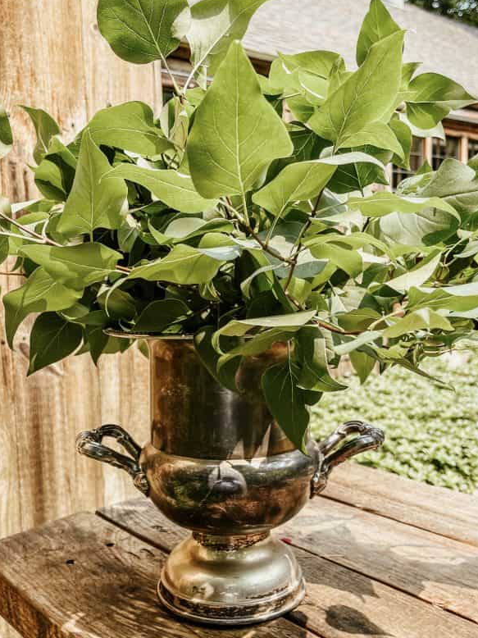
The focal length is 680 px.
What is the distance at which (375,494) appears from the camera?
4.21 ft

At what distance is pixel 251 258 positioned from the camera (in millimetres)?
637

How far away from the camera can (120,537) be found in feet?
3.70

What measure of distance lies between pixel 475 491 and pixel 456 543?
2.79 meters

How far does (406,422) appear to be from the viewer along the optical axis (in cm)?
442

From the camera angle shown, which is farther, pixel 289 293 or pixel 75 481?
pixel 75 481

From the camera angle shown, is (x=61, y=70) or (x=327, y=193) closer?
(x=327, y=193)

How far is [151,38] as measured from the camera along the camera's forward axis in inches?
24.1

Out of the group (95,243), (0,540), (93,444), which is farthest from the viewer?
(0,540)

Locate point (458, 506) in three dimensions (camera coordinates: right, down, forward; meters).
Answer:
(0.39, 0.34, 1.23)

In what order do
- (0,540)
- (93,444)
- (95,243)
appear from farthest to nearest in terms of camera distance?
(0,540) > (93,444) > (95,243)

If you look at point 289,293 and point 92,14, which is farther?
point 92,14

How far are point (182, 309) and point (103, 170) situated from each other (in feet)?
0.63

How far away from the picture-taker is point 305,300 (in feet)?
2.15

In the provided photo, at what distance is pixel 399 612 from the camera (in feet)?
2.85

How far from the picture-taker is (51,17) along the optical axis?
1.33m

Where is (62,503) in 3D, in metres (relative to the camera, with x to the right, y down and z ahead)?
(-0.36, 0.37, 1.39)

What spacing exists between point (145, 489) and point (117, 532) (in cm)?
32

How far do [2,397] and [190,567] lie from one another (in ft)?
2.00

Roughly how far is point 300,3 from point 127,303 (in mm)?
8456

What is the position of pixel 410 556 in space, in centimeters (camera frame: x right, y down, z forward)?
(26, 36, 103)

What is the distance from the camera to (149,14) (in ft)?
1.96

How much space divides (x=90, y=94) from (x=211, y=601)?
1010mm
